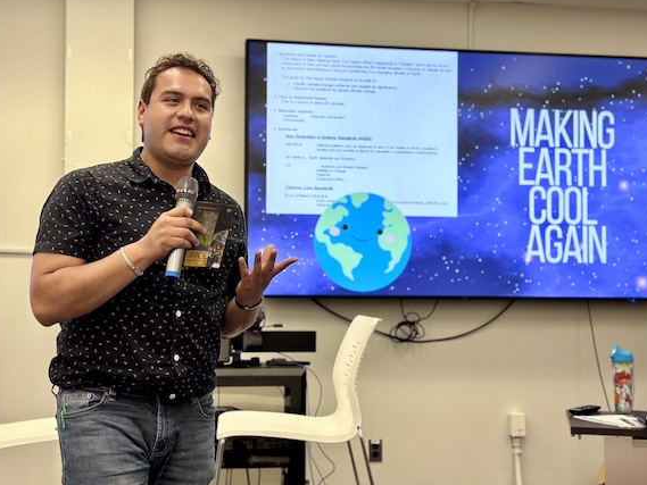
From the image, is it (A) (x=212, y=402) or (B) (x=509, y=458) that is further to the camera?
(B) (x=509, y=458)

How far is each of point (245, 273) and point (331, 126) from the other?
2.62 m

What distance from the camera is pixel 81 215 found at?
4.87 ft

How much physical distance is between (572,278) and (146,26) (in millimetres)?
2506

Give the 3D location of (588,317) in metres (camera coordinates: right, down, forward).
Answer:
(1.40, 0.40, 4.46)

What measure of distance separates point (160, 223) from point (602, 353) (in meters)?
3.57

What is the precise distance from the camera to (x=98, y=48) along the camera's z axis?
162 inches

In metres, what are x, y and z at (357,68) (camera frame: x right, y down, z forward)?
(0.17, -0.88, 4.26)

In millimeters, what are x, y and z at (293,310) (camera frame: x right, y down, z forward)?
(-148, 341, 4240)

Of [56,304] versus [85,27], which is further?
[85,27]

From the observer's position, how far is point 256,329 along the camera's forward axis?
370cm

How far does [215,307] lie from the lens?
5.29 ft

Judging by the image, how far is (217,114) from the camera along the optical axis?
4.26m

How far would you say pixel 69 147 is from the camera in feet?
13.3

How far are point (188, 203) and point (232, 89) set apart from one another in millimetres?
2872

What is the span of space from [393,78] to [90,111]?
1.50 metres

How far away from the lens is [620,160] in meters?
4.41

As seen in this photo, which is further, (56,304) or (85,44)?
(85,44)

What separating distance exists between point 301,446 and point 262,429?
55 cm

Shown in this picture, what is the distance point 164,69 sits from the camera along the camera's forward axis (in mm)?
1631

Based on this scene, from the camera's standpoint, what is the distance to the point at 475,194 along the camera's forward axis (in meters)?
4.28
